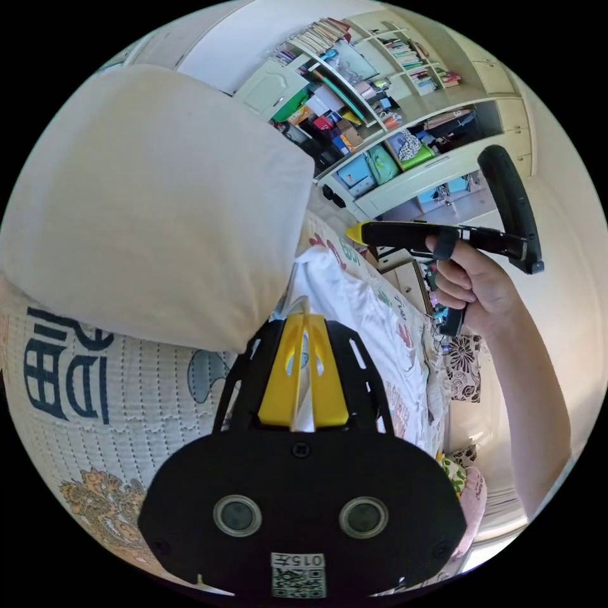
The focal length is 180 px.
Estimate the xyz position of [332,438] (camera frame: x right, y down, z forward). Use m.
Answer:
(0.008, 0.042, 0.049)

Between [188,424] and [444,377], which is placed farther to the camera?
[444,377]

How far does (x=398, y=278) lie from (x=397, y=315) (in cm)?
118.5

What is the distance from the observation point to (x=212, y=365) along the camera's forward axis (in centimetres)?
15.1

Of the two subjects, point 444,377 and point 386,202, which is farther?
point 386,202

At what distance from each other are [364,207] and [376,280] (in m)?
1.830

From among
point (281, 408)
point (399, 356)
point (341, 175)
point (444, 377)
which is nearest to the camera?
point (281, 408)

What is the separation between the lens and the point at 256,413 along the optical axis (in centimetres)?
6.2

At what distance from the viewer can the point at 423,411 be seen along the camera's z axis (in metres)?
0.634

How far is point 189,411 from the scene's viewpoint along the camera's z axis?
0.119 m

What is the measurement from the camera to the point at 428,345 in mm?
925

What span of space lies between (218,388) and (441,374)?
1.515 m

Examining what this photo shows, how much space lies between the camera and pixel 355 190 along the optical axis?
176.9 centimetres

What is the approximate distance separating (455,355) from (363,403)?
178.5 cm

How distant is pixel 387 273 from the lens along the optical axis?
5.644ft

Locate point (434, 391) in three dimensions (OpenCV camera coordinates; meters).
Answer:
(0.674, 0.432, 0.738)

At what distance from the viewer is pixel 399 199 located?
5.616 ft

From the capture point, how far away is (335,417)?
61 millimetres

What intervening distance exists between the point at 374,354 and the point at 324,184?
194.2 centimetres

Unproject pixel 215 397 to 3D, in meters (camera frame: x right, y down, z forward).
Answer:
(-0.087, 0.082, 0.142)

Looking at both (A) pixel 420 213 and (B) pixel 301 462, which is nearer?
(B) pixel 301 462

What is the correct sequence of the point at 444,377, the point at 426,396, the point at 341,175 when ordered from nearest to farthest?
the point at 426,396, the point at 444,377, the point at 341,175
